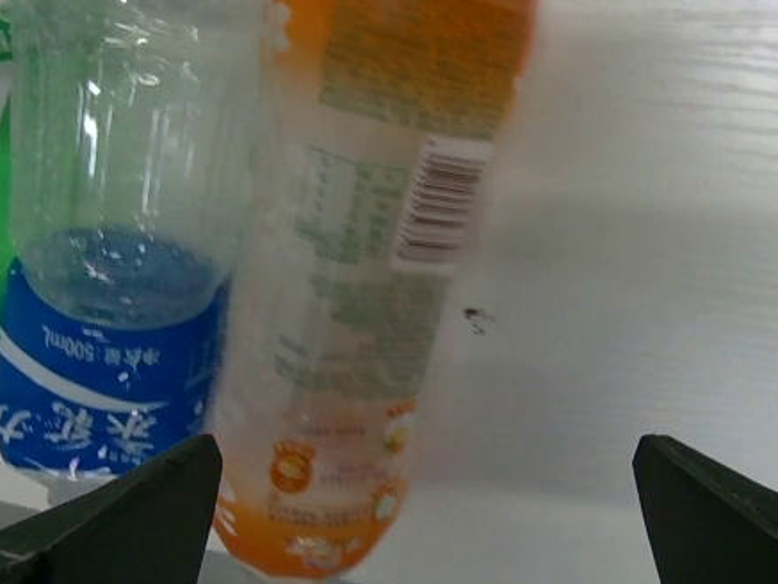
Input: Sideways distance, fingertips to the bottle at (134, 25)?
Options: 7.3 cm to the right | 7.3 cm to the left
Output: 7.3 cm to the left
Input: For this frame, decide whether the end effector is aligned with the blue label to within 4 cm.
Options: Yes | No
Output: No
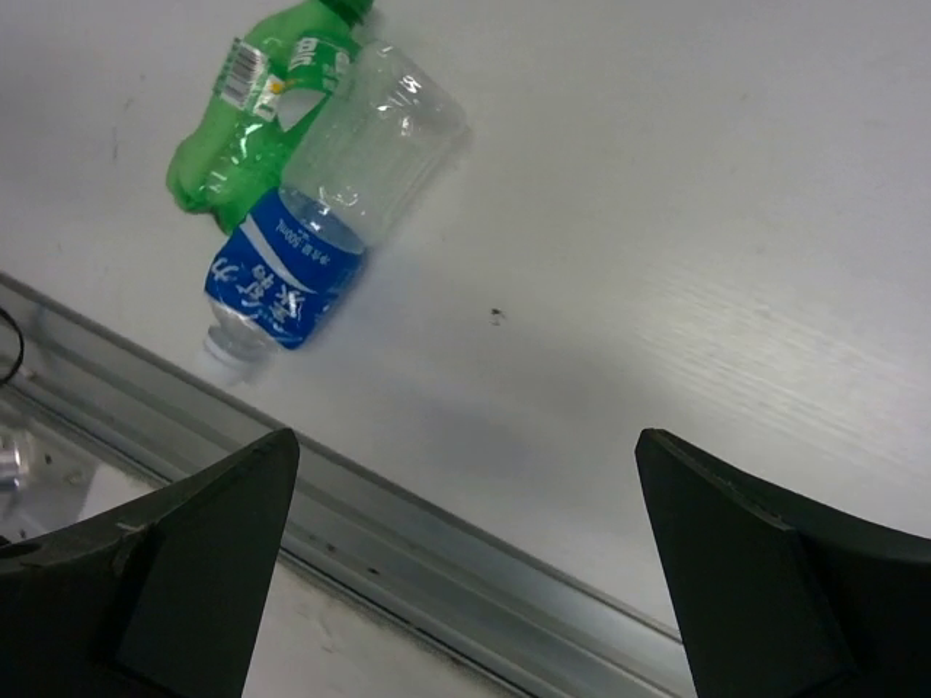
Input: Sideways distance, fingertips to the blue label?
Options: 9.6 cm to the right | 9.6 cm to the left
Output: 9.6 cm to the left
